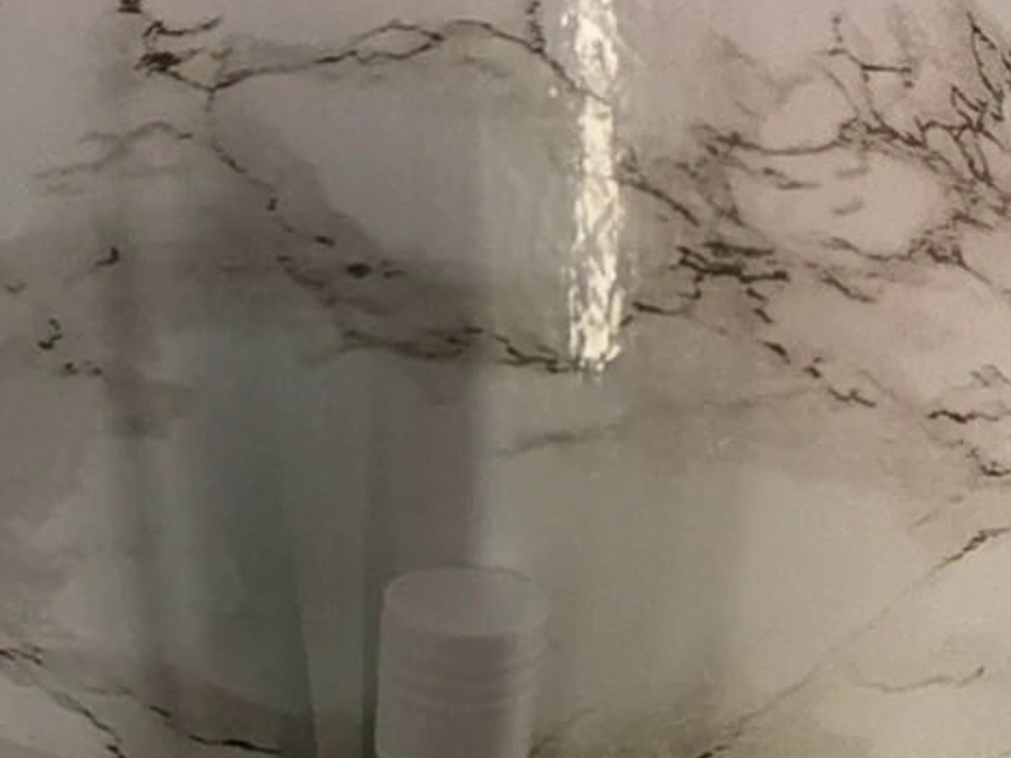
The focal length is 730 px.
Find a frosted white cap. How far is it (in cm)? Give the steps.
Position in the image: (460, 629)
Endpoints: (380, 675), (535, 685)
Size in pixels = √((535 - 380)² + (685 - 675)²) = 155 px
Actual size ≈ 2.0 cm
Depth = focal length × actual size / size in pixels = 730 × 2.0 / 155 = 9.4 cm
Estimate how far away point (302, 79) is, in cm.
8.0
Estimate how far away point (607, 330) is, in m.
0.09
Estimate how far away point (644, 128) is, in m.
0.08
